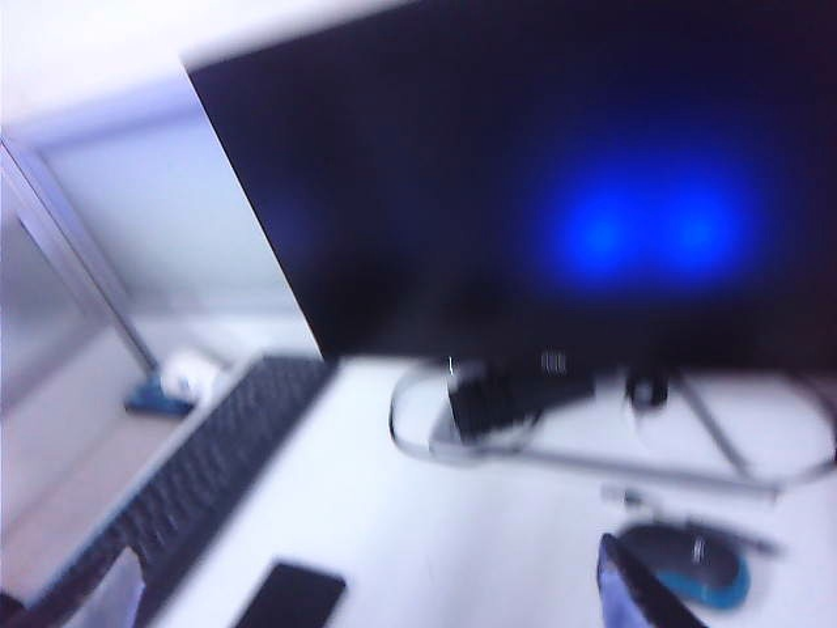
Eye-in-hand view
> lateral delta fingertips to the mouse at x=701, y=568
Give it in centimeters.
right by 20.2
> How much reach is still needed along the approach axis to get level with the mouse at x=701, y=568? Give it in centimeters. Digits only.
21.2
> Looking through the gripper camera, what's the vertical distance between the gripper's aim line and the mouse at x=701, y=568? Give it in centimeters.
down by 29.9
